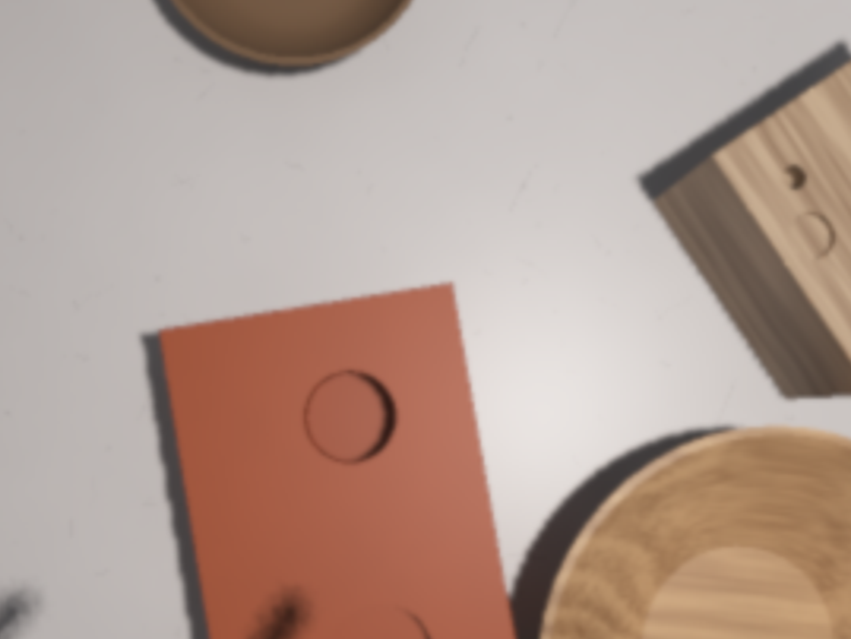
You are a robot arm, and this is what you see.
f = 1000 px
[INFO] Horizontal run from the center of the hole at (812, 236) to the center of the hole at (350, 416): 17.8 cm
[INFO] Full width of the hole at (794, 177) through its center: 0.9 cm
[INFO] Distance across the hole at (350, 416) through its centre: 3.5 cm
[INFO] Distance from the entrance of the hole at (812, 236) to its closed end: 0.4 cm
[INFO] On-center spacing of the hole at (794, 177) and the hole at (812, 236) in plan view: 2.2 cm
